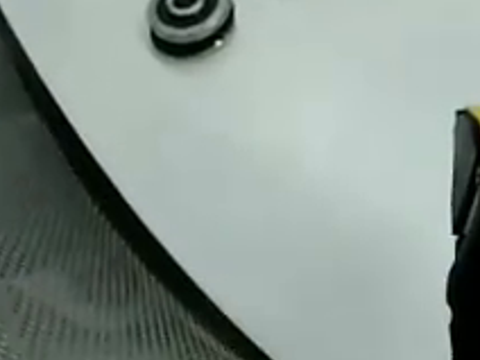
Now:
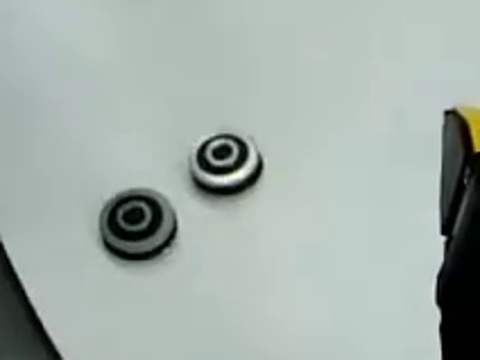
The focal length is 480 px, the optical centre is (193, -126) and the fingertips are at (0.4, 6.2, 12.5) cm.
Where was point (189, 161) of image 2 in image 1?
out of view
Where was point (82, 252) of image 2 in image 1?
[129, 61]
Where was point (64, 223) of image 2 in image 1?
[106, 35]
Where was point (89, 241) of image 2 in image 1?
[136, 42]
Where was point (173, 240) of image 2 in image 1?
[230, 26]
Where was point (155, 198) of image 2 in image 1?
out of view
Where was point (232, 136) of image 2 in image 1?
out of view
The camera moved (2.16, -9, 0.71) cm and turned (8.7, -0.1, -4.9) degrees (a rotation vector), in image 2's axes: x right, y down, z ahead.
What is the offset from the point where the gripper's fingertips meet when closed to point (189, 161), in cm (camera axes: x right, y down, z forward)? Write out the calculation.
Same point in image 1: out of view, so can't triangulate
Depth ~ 24.9 cm
Right of the camera ~ -0.3 cm
Down from the camera ~ 17.1 cm
Offset = (right, down, depth) - fingertips = (-0.3, 17.1, 24.9) - (0.4, 6.2, 12.5) = (-0.7, 10.9, 12.4) cm
Between the fingers? no
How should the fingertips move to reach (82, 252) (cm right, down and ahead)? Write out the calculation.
Same point in image 1: (129, 61)
Lens distortion: too large to triangulate
Depth ~ 20.6 cm
Right of the camera ~ -6.4 cm
Down from the camera ~ 21.6 cm
Offset = (right, down, depth) - fingertips = (-6.4, 21.6, 20.6) - (0.4, 6.2, 12.5) = (-6.8, 15.4, 8.1) cm
Between the fingers? no
